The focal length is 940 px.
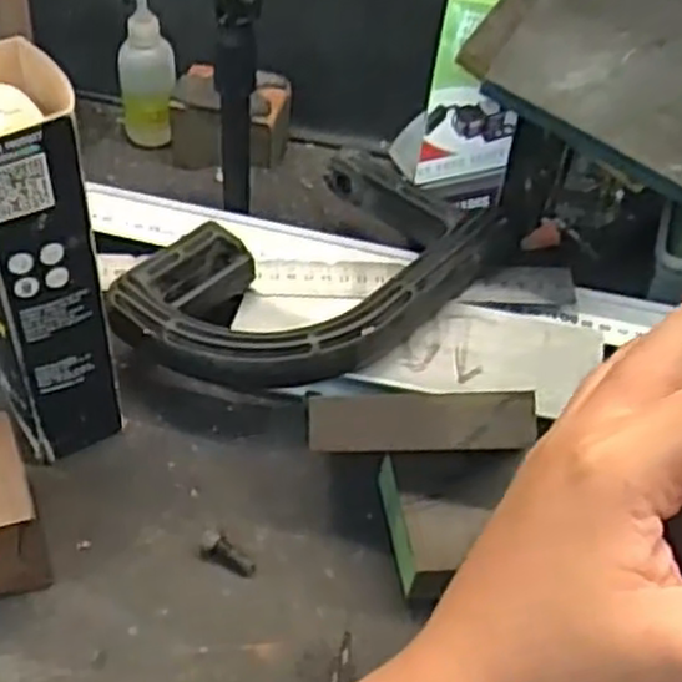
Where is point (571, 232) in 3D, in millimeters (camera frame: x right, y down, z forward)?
(141, -66, 607)

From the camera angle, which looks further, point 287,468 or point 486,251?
point 486,251

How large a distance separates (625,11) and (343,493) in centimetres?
28.3

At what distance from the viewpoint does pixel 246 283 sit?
53.1cm

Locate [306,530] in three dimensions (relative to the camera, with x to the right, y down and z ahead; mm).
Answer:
(-17, 94, 461)

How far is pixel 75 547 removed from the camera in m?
0.442

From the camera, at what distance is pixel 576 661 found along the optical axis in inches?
9.73

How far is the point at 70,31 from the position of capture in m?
0.656

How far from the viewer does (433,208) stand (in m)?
0.549

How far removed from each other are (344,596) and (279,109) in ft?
1.094

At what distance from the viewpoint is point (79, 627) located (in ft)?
1.361

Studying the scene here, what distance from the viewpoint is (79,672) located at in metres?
0.400

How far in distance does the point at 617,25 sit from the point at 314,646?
344 mm

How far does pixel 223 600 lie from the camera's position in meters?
0.431

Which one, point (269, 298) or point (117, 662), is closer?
point (117, 662)

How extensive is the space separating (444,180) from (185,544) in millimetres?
268

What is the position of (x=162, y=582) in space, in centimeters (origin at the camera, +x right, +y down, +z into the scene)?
(-8.4, 11.4, 43.4)

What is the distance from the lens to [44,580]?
425 millimetres

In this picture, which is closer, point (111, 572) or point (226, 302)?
point (111, 572)

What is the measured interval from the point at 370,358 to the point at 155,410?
12.0cm

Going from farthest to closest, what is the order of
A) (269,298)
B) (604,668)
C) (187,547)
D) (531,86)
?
1. (269,298)
2. (531,86)
3. (187,547)
4. (604,668)

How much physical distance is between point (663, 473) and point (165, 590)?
0.254 metres

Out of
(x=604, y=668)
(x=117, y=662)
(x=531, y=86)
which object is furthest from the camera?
(x=531, y=86)
